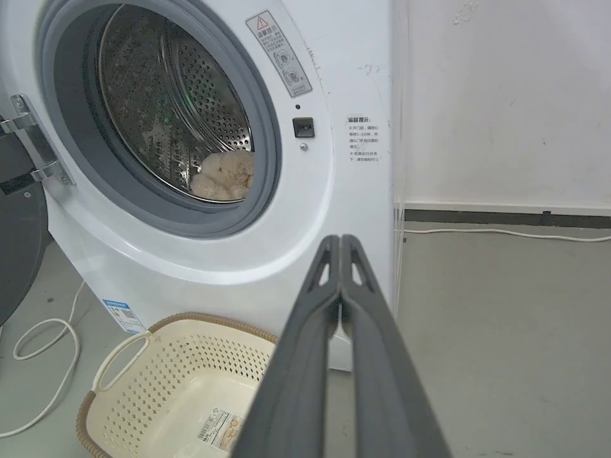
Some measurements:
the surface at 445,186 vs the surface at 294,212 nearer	surface at 294,212
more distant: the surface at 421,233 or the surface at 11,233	surface at 421,233
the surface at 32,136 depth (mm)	470
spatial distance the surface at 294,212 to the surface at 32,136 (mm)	403
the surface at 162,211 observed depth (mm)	525
